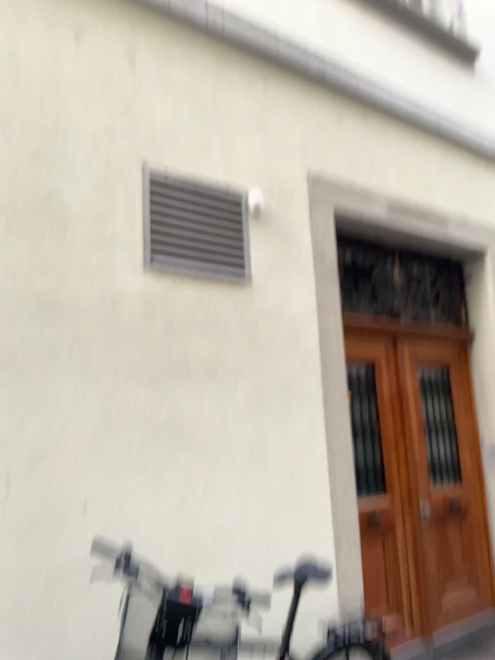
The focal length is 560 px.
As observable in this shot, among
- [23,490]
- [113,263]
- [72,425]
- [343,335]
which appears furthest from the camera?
[343,335]

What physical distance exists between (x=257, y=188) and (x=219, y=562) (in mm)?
1887

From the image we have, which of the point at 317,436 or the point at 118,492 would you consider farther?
the point at 317,436

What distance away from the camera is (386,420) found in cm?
374

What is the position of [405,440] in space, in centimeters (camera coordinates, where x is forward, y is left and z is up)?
(378, -106, -76)

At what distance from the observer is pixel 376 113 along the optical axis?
3.78 metres

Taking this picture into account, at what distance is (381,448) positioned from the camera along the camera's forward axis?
3.69 meters

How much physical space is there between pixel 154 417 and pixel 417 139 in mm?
2896

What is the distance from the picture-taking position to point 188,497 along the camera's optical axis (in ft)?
7.97

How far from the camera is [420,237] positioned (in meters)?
3.99

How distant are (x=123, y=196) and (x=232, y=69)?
43.7 inches

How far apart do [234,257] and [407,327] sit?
5.44ft

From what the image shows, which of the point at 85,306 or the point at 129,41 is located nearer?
the point at 85,306

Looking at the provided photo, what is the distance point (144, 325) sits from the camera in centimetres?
246

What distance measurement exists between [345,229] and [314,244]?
617 mm

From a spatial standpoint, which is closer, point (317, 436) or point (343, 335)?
point (317, 436)

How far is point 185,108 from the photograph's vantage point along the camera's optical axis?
283cm

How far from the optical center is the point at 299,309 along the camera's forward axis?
302 cm

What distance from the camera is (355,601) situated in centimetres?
288

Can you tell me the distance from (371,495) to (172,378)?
68.6 inches

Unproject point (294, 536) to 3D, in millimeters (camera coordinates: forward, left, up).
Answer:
(2738, -223, -1020)

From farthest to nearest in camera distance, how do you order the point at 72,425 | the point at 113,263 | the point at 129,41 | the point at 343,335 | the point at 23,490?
the point at 343,335, the point at 129,41, the point at 113,263, the point at 72,425, the point at 23,490

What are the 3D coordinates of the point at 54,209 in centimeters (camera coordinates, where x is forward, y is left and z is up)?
(231, 80, 49)
